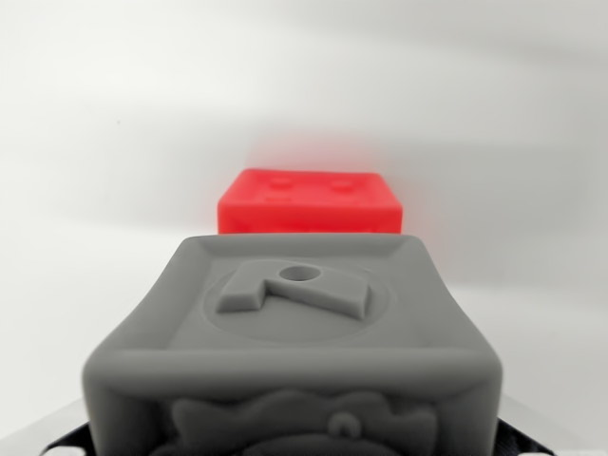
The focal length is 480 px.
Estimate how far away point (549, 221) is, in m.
0.192
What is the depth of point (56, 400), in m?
0.220
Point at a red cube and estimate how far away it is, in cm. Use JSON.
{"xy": [267, 199], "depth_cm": 14.2}
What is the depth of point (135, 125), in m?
0.183
